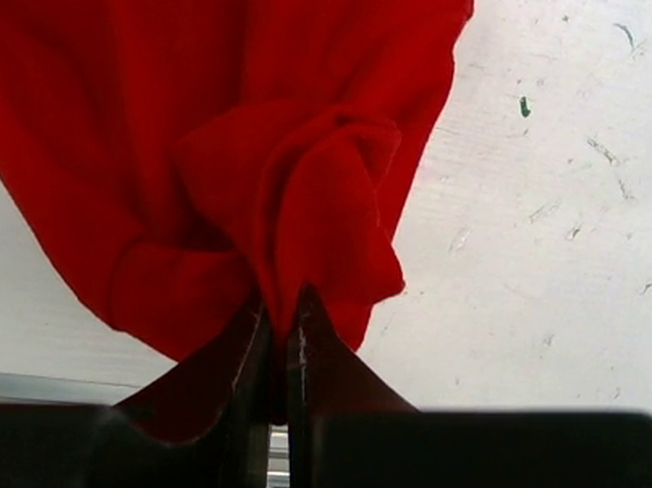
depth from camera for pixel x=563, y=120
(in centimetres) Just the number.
24.9

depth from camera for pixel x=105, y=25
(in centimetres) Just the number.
20.2

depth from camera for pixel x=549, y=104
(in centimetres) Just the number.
24.5

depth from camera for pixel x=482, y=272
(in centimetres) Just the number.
27.5

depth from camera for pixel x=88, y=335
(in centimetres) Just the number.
26.0

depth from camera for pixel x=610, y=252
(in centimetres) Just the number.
28.1

